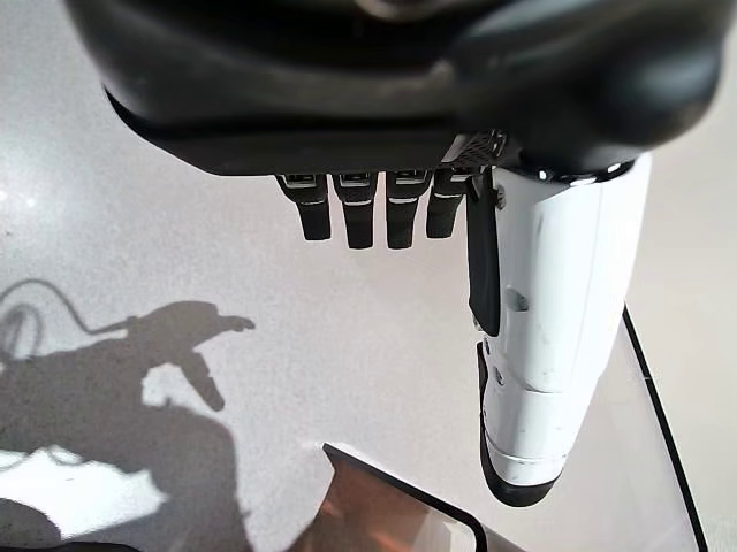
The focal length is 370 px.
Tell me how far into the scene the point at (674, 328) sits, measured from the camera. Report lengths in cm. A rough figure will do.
142 cm
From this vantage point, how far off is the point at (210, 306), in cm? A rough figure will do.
58 cm
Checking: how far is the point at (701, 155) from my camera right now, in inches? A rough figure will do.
55 in
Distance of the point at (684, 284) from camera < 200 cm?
yes
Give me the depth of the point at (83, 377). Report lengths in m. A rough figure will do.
0.47 m
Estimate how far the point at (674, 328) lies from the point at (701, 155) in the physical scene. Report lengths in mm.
652 mm
